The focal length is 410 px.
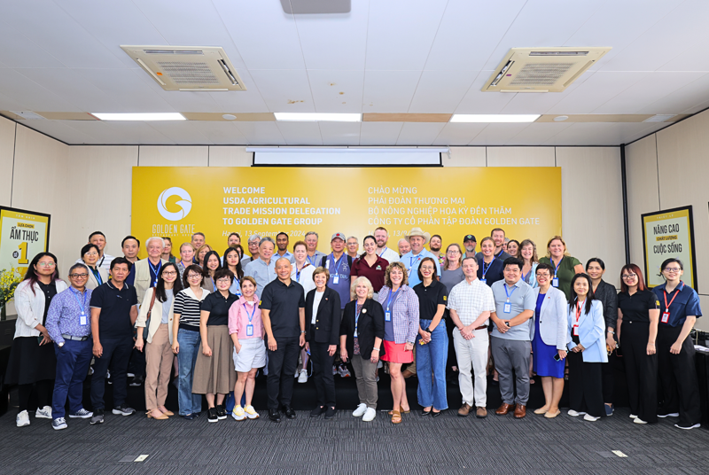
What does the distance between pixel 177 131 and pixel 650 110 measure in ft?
22.7

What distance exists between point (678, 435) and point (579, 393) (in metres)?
0.83

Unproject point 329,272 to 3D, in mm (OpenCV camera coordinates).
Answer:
(-290, 402, 4676)

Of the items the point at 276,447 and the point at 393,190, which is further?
the point at 393,190

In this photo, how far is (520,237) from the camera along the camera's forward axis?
7.13m

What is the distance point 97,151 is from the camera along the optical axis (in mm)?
7121

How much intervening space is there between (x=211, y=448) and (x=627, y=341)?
415cm

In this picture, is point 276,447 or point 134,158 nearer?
point 276,447

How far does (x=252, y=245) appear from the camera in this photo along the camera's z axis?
18.1 feet

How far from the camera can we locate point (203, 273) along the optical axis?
173 inches

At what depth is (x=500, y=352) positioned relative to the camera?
4.23 metres

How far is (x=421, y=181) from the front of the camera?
282 inches

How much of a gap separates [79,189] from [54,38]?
4.03m

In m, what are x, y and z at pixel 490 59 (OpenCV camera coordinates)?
(1.38, -1.80, 4.12)

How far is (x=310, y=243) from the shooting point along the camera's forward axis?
17.0ft

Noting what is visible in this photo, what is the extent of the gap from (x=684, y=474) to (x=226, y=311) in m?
4.02

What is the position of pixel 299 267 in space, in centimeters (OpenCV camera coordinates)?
(-65, 35, 481)

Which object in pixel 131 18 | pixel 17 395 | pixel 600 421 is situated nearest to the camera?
pixel 131 18

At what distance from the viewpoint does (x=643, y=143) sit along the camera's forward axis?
6.73 m

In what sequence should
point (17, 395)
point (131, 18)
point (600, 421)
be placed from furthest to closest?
point (17, 395) > point (600, 421) > point (131, 18)

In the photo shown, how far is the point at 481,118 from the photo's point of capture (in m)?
5.90

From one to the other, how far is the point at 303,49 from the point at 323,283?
232 cm
